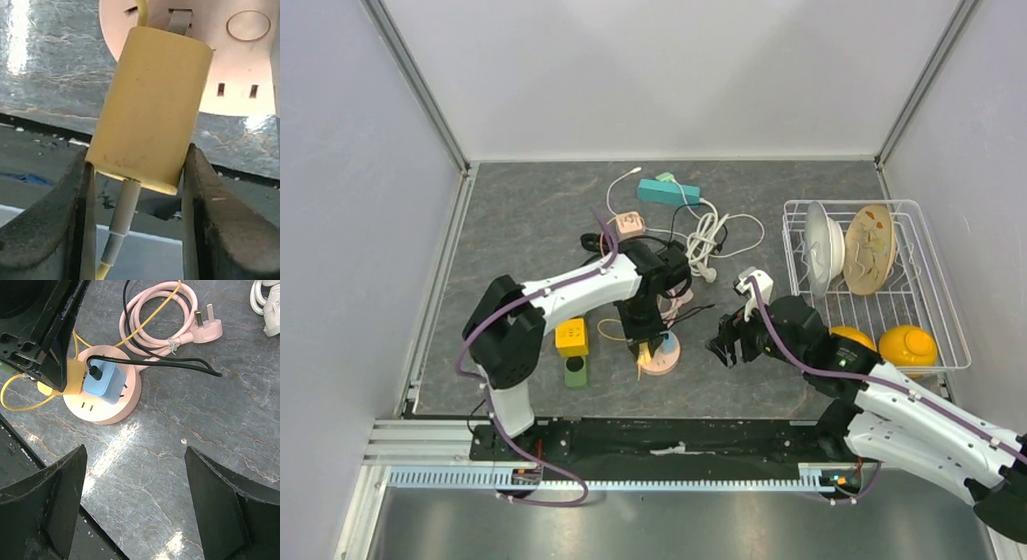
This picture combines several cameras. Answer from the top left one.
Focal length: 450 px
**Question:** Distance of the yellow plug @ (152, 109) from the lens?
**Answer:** Roughly 12.4 cm

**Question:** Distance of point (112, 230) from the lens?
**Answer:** Roughly 12.7 cm

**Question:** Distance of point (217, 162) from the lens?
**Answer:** Roughly 28.1 cm

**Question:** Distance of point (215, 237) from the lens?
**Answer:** Roughly 7.7 cm

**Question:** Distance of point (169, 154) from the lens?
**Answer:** Roughly 12.3 cm

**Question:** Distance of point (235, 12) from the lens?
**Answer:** Roughly 13.9 cm

